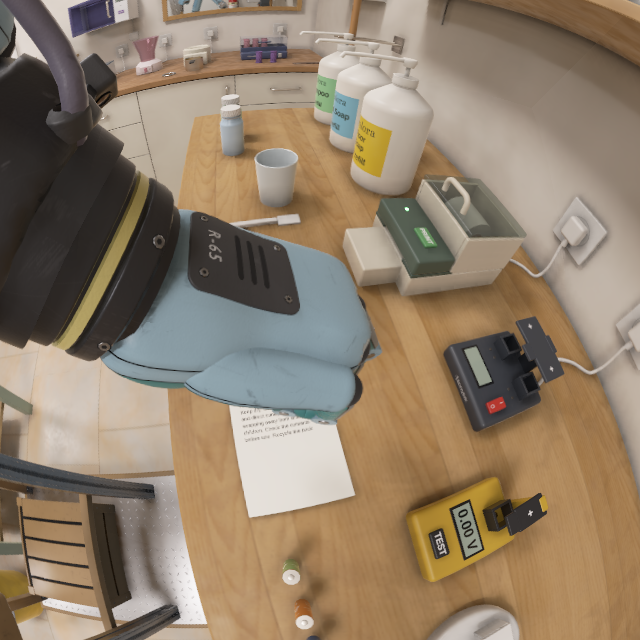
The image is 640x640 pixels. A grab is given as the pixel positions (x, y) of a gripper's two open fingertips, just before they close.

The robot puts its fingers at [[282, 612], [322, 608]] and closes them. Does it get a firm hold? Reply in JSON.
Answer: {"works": true}

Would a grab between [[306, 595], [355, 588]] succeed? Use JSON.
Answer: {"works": false, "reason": "finger_hits_object"}

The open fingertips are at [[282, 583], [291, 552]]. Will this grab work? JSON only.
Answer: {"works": true}

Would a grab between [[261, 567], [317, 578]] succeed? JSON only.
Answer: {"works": true}

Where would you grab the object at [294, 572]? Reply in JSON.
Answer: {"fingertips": [[270, 567], [310, 569]]}

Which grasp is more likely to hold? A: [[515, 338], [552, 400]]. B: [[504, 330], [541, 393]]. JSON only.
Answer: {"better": "B", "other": "finger_hits_object"}

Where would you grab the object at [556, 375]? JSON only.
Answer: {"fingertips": [[508, 328], [545, 390]]}

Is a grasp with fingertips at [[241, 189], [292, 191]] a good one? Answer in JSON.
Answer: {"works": false, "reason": "slips"}

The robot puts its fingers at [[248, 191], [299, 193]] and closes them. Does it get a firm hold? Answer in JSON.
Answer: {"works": false, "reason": "misses"}

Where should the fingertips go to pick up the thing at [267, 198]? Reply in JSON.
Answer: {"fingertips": [[250, 181], [301, 180]]}

